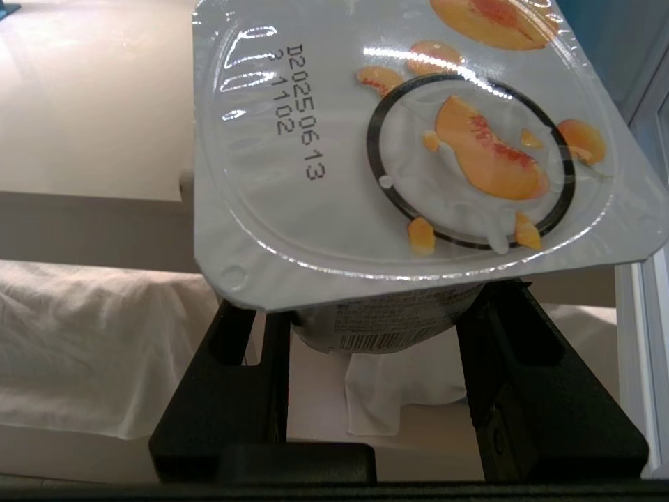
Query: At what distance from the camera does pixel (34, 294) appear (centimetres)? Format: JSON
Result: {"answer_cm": 72.6}
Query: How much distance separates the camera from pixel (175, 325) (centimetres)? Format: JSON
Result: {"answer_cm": 69.2}
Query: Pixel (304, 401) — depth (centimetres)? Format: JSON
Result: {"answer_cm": 78.2}
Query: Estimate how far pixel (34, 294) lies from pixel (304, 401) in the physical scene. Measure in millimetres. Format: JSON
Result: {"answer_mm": 476}
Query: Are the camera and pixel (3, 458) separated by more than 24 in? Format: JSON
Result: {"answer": true}
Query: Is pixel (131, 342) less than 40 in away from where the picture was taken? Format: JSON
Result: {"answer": true}
